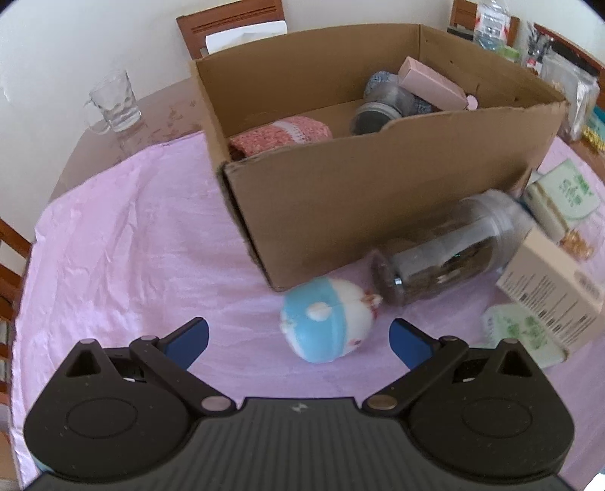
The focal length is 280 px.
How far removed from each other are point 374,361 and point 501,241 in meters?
0.106

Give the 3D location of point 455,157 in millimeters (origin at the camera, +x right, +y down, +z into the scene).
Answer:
(84, -52, 129)

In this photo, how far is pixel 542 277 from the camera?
0.113 meters

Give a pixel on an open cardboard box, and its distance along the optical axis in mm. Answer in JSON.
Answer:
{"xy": [378, 196], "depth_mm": 136}

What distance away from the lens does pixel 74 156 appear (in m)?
0.388

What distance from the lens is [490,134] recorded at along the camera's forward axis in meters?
0.122

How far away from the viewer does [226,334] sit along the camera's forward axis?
17.2 centimetres

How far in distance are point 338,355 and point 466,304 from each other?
0.323ft

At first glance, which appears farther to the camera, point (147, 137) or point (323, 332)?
point (147, 137)

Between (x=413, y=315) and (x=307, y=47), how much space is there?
277 mm

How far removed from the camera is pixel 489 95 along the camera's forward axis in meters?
0.219

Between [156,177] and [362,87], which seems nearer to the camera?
[156,177]

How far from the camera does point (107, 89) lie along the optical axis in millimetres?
324

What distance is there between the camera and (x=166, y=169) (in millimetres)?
281

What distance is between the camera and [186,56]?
79.8cm

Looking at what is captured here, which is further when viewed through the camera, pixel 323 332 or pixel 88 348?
pixel 323 332

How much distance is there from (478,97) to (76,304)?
465 millimetres

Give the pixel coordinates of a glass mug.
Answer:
(114, 102)

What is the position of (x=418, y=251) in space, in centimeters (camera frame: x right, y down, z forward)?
(6.4, -0.2, 14.2)
